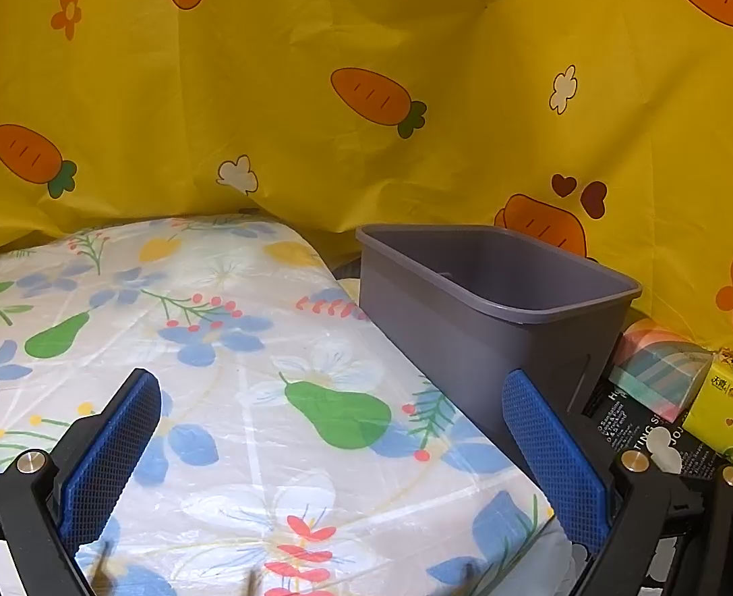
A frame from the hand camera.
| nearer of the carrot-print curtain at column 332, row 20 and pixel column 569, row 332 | pixel column 569, row 332 |
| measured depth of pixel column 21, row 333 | 324 mm |
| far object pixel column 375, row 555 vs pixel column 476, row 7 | pixel column 476, row 7 |
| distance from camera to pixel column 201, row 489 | 220 mm |
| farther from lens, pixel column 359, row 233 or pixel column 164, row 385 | pixel column 359, row 233 |
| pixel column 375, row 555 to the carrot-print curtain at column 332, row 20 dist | 652 mm |
